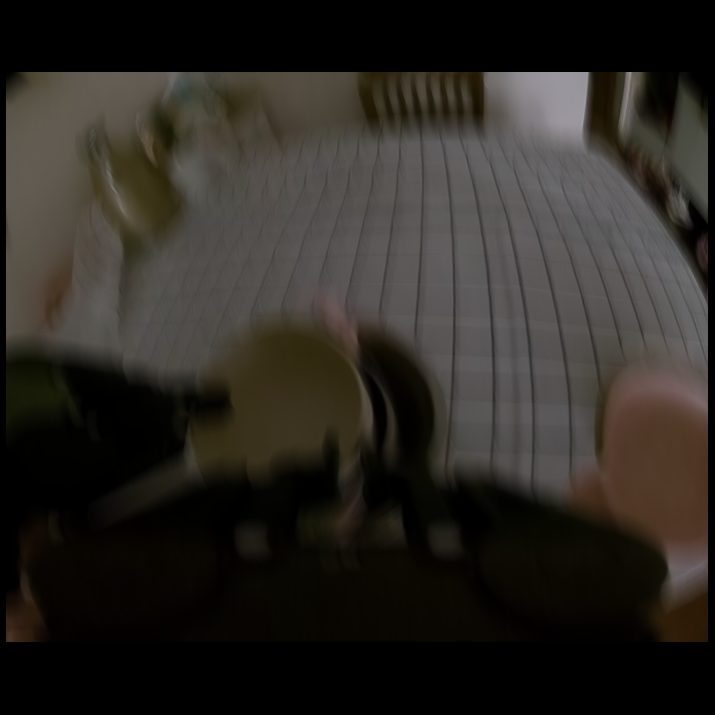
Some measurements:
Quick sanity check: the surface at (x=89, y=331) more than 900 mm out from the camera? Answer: nope
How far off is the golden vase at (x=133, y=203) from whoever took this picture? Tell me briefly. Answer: Maybe 468 mm.
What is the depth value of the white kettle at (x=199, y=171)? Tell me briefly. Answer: It's about 523 mm away.
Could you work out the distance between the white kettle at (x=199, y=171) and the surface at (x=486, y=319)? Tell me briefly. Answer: They're about 610 mm apart.
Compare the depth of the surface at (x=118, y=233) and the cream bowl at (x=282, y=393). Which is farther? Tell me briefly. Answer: The surface at (x=118, y=233) is the more distant one.
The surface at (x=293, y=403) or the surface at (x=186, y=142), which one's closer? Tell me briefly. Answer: The surface at (x=293, y=403), I think.
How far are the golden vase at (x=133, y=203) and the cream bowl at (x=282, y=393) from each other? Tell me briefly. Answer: Best guess: 582 mm.
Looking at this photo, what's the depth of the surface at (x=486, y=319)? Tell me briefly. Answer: It's 306 mm away.
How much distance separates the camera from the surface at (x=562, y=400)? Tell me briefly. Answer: Roughly 251 mm.
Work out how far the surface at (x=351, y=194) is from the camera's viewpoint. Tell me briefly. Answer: I'd estimate 447 mm.
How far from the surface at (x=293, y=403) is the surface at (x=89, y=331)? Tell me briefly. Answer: ~509 mm
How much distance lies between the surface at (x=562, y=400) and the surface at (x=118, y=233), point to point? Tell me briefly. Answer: ~867 mm
